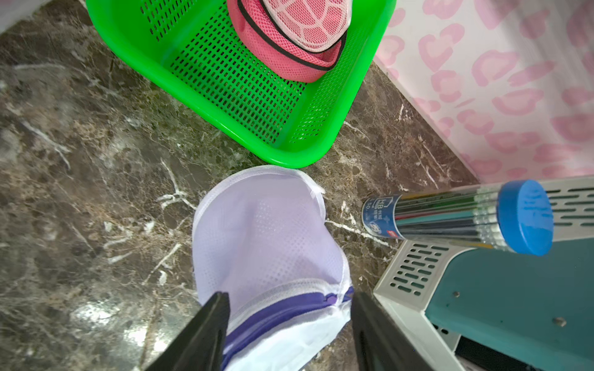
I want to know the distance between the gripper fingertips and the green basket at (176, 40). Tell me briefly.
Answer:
Around 33.7 centimeters to the green basket at (176, 40).
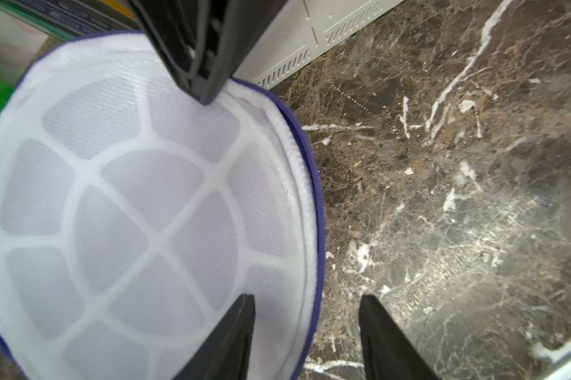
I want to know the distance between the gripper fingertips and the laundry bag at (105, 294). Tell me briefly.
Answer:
Around 10.7 centimeters to the laundry bag at (105, 294).
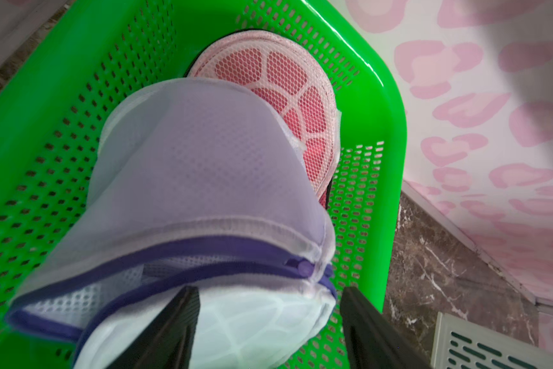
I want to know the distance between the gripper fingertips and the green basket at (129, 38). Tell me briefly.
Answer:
Around 16.3 centimeters to the green basket at (129, 38).
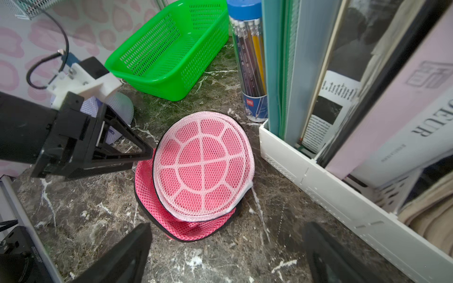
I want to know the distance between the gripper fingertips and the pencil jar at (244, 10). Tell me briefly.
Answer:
Around 21.6 centimeters to the pencil jar at (244, 10).
